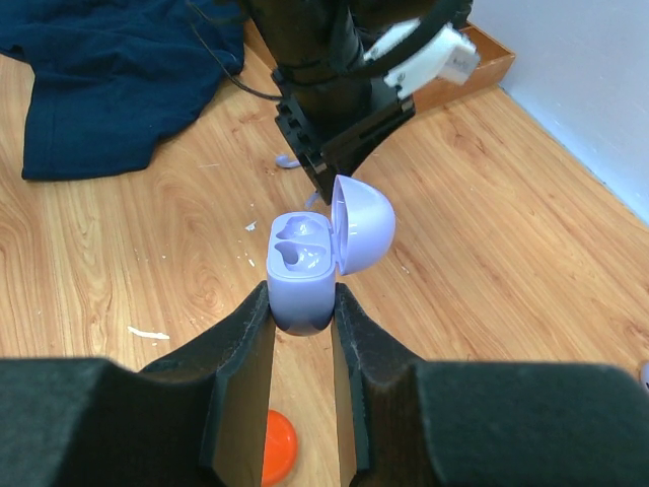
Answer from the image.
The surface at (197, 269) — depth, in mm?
356 millimeters.

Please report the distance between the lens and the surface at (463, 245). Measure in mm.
430 millimeters.

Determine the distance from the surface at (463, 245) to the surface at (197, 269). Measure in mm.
279 millimeters.

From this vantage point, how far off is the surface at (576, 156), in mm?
595 millimeters.

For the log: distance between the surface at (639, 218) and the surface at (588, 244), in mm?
134 millimeters.

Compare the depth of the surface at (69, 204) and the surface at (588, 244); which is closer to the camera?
The surface at (69, 204).

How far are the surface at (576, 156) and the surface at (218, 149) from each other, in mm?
527 millimeters.

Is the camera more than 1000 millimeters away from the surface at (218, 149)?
No.

